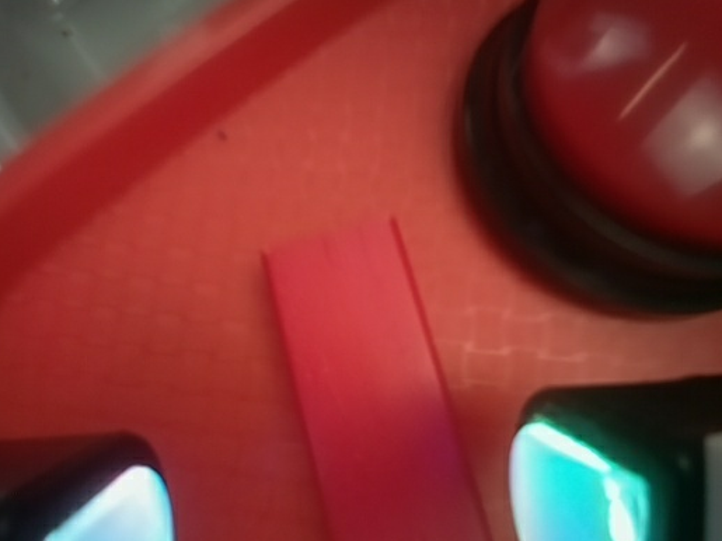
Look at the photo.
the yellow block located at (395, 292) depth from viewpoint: Not in this picture.
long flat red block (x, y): (369, 416)
